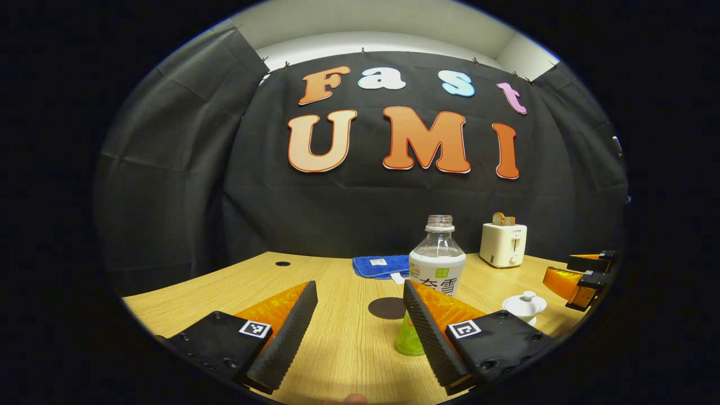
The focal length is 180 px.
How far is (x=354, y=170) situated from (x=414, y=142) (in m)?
0.311

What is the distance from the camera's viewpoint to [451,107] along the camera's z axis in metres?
0.750

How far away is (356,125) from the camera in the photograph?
780 mm

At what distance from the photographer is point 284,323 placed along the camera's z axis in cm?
7.2

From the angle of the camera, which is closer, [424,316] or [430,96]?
[424,316]

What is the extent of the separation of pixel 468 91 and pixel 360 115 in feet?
2.500

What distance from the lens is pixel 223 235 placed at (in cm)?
82.5

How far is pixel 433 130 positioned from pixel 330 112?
53.4 cm

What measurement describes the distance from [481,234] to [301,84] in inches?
56.72

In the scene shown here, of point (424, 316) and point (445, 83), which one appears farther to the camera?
point (445, 83)

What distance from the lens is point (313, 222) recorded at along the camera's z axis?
779 millimetres

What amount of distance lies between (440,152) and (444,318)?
813 mm

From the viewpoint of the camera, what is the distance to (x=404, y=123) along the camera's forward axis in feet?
2.453

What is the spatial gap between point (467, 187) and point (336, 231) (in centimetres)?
64.5

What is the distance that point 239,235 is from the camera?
0.825m

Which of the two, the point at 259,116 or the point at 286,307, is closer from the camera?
the point at 286,307

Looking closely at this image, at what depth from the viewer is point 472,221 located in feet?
2.375

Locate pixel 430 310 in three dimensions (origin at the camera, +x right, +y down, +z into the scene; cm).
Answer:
(4.4, 7.5, 8.8)

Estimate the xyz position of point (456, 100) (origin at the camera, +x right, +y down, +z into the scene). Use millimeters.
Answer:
(551, -680, 752)

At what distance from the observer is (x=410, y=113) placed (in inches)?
29.48

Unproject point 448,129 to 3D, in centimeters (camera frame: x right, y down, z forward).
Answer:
(43.5, -42.4, 73.5)
